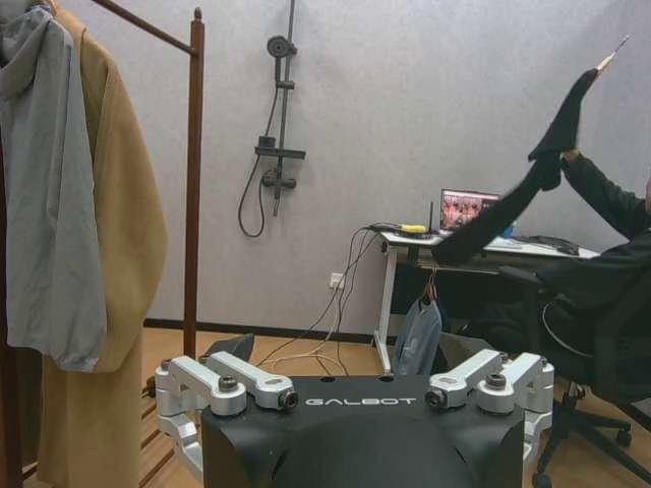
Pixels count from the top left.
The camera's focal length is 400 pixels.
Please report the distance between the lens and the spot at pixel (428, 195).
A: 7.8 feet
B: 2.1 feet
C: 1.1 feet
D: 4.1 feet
A
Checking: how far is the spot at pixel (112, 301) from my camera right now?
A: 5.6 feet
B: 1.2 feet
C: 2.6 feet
C
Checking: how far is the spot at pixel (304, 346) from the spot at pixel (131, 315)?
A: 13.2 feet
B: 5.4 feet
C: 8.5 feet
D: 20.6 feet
B
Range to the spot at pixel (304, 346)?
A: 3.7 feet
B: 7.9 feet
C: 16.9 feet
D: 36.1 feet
B
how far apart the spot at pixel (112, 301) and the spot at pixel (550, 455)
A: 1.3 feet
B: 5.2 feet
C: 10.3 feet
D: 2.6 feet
B
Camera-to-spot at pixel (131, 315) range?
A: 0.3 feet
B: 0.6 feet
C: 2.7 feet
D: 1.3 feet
C
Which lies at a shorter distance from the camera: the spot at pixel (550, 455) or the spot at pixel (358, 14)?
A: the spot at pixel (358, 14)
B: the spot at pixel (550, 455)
B
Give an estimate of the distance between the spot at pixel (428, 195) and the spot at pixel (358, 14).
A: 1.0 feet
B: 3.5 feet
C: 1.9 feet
B
